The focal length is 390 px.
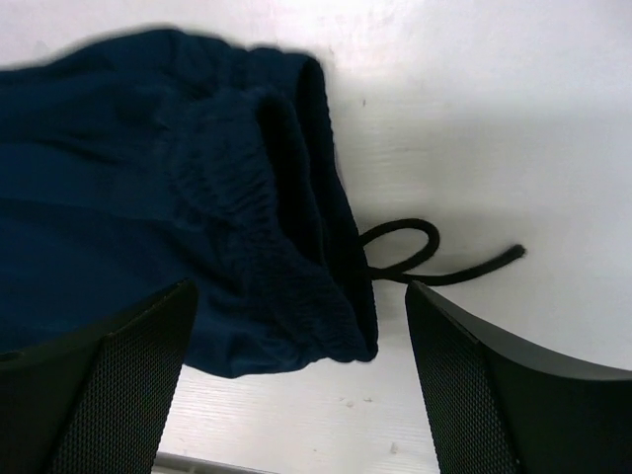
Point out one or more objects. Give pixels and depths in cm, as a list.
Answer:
- gathered waistband [286, 267]: 18.9 cm

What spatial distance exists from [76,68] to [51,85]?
17 mm

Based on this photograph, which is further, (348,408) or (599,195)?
(348,408)

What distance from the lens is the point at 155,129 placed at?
0.197 meters

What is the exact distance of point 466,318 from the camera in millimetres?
102

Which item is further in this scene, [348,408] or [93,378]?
[348,408]

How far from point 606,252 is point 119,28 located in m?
0.267

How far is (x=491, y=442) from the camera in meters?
0.077

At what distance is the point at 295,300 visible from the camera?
0.199 m

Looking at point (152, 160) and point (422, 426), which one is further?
point (422, 426)

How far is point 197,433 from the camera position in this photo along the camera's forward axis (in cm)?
34.5

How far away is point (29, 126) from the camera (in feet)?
0.695

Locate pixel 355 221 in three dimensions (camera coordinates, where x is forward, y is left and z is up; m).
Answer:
(0.209, -0.020, 0.012)

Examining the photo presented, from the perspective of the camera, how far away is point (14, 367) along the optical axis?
0.063 m

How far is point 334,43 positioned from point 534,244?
0.138m

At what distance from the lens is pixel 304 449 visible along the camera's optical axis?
0.319 metres

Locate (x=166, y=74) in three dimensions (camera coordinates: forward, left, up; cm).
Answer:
(19.1, 7.7, 8.5)

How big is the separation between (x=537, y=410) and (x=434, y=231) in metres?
0.146
